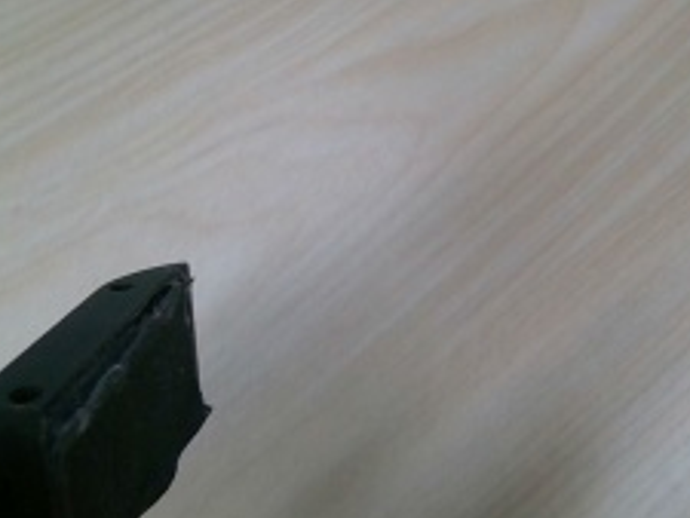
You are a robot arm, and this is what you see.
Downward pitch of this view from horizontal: 68°
